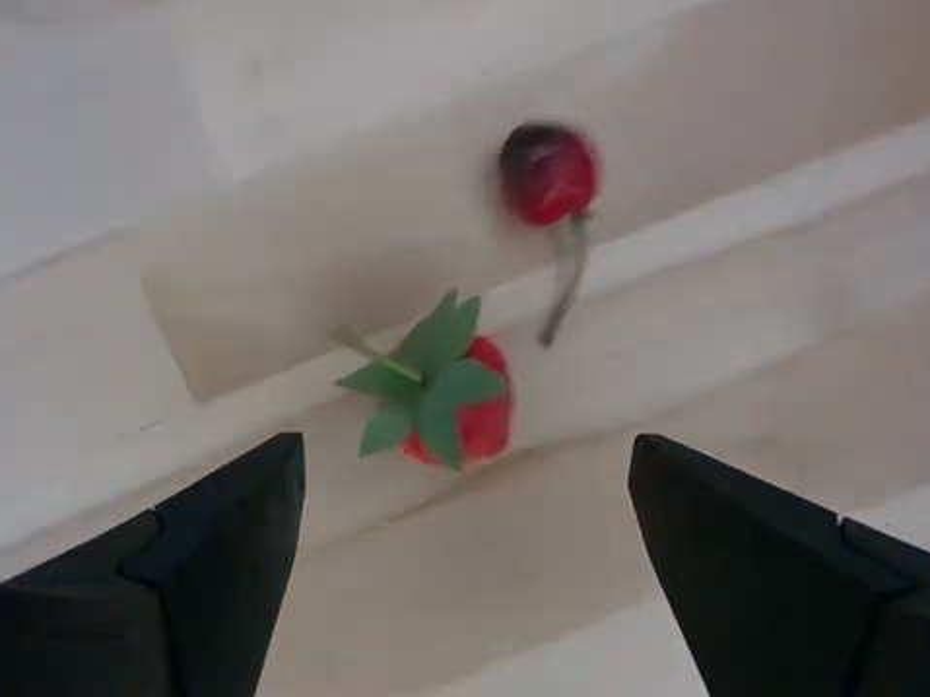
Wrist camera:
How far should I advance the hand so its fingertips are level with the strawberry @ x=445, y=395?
2.7 cm
